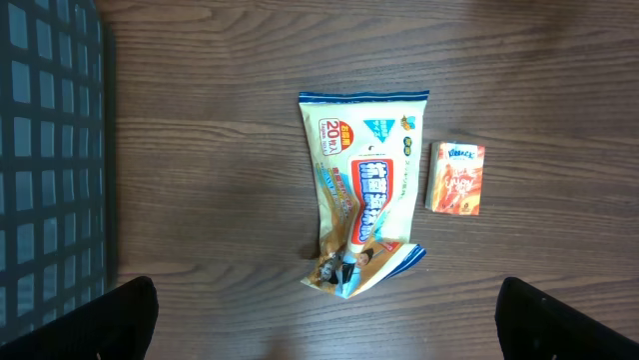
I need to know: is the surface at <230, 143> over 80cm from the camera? no
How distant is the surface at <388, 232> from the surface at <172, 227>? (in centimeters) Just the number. 24.1
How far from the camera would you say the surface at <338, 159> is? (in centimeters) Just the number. 32.6
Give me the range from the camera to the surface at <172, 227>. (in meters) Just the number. 0.363
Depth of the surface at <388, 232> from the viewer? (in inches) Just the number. 13.8
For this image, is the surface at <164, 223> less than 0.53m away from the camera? yes
